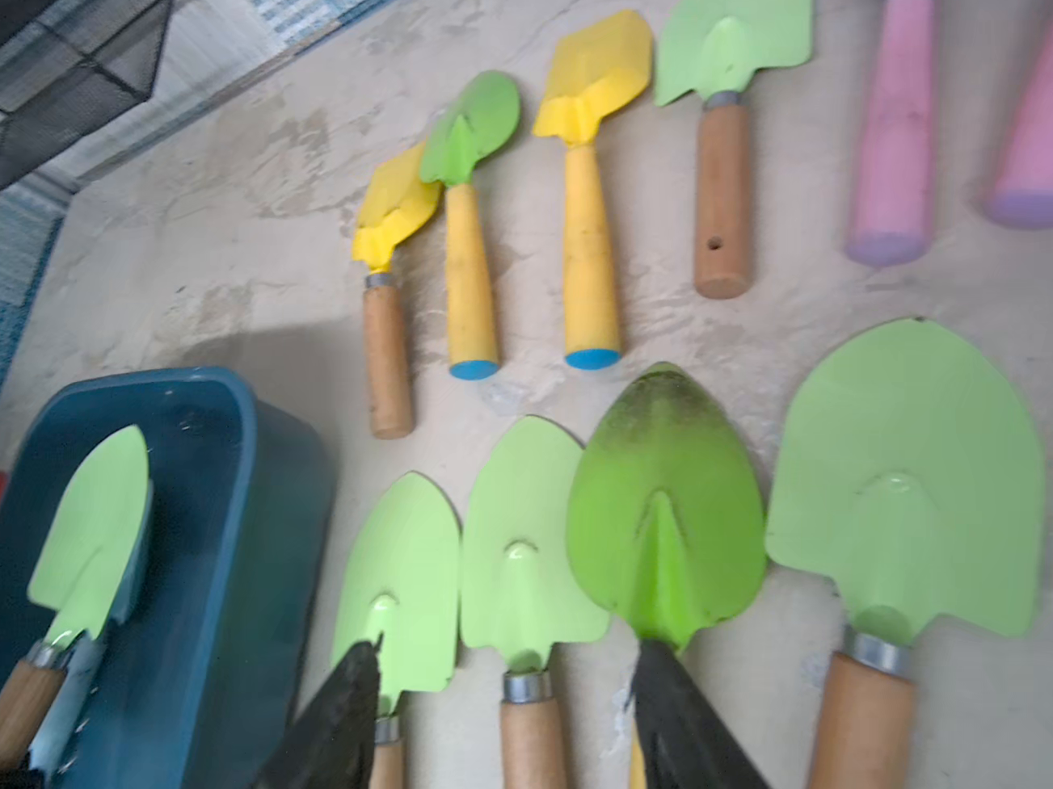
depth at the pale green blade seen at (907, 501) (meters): 0.173
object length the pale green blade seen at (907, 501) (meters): 0.106
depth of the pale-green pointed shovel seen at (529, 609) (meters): 0.223
